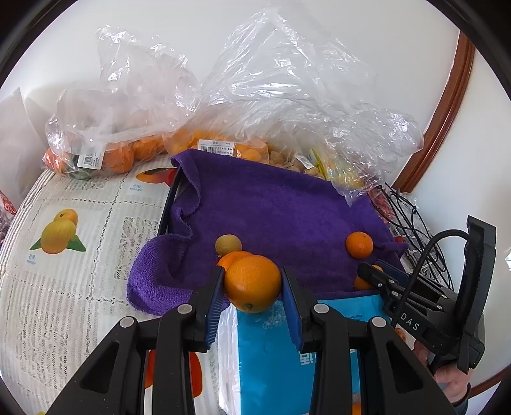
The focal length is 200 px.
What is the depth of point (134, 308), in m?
0.13
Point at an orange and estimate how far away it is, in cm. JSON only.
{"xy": [252, 283], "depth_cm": 9.9}
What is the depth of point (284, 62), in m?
0.12
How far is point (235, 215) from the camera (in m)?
0.24
